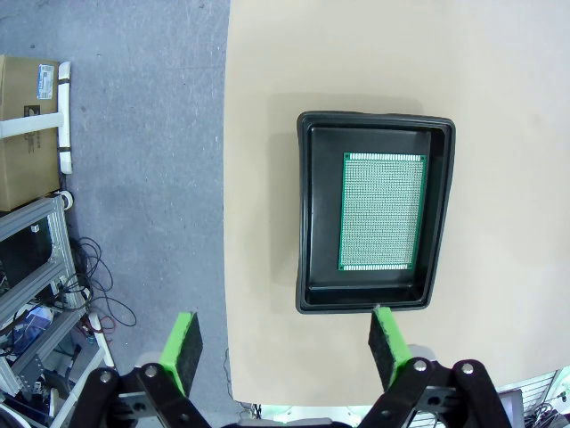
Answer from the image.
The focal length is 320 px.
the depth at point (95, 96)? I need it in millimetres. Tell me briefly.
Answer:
In camera coordinates, point (95, 96) has a depth of 1100mm.
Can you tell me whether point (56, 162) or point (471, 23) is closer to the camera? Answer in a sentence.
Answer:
Of point (56, 162) and point (471, 23), the shallower in depth is point (471, 23).
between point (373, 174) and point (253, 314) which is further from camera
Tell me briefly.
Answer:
For point (373, 174) versus point (253, 314), the deeper object is point (253, 314).
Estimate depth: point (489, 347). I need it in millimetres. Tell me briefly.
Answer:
The distance between the lens and point (489, 347) is 366mm.
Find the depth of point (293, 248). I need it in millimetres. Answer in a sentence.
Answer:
The distance from the camera to point (293, 248) comes out to 320mm.
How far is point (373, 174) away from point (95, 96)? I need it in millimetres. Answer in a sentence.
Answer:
A straight line from point (373, 174) to point (95, 96) would be 1268mm long.
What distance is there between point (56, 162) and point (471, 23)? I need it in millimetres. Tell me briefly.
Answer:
Point (56, 162) and point (471, 23) sit about 1514mm from each other.
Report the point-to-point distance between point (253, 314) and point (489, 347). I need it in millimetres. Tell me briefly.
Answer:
distance from point (253, 314) to point (489, 347) is roughly 334mm
